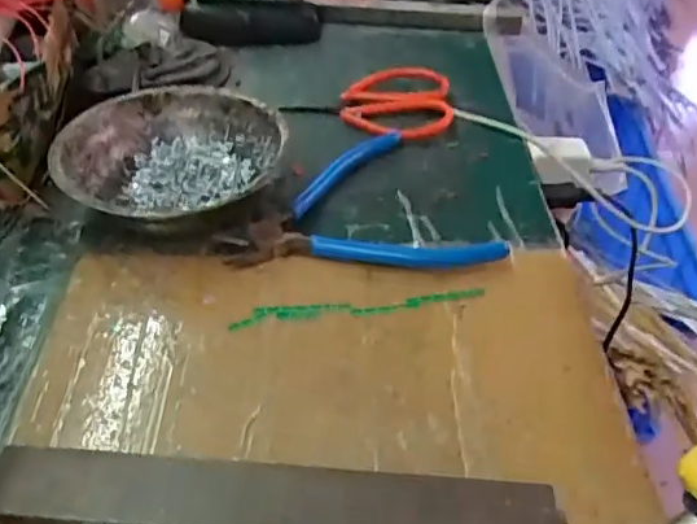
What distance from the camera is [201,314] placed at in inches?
13.95

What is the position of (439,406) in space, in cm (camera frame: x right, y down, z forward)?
(4.0, 6.2, 31.6)

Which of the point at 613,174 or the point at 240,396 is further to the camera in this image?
the point at 613,174

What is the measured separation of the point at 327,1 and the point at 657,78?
1151 mm

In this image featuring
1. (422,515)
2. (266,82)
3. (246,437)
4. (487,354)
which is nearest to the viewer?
(422,515)

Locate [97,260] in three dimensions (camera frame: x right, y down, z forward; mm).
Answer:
(-133, -1, 384)

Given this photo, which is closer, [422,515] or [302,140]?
[422,515]

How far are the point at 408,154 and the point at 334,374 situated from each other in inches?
7.39

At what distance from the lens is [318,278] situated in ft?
1.252

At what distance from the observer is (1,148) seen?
0.399 m

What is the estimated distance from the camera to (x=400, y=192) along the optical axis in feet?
1.411

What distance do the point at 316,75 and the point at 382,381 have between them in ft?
1.019

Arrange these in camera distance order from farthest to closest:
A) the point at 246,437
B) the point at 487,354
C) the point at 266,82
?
the point at 266,82 → the point at 487,354 → the point at 246,437

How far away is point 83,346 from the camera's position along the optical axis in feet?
1.104

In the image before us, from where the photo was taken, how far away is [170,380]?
0.323 meters

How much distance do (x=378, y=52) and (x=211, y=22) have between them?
0.138 m

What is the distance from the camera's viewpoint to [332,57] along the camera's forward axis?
57.7cm

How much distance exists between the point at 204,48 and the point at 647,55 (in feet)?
4.262

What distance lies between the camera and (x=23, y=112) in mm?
406

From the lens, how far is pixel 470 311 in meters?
0.359

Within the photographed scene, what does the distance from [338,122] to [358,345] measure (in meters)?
0.197

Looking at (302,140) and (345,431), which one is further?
(302,140)

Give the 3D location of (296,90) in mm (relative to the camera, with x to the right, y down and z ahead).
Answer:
(-41, -134, 559)
